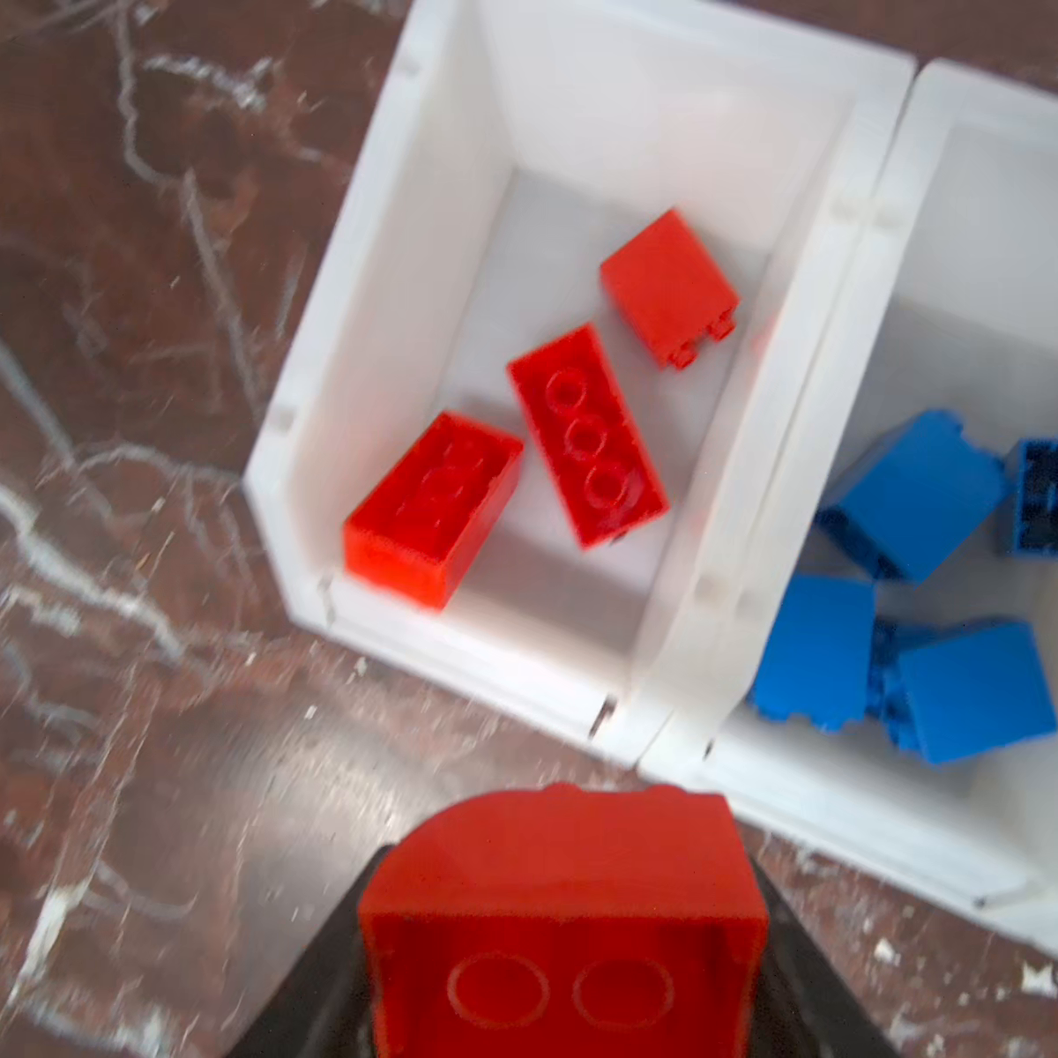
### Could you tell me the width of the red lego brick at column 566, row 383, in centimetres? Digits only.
3.1

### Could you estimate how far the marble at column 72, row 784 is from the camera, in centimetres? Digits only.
23.7

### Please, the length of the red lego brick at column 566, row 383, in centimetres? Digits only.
6.3

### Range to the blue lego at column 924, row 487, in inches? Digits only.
6.8

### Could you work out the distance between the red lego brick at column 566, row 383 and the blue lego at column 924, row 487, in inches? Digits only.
4.4

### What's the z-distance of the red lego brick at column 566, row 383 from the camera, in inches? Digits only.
7.8

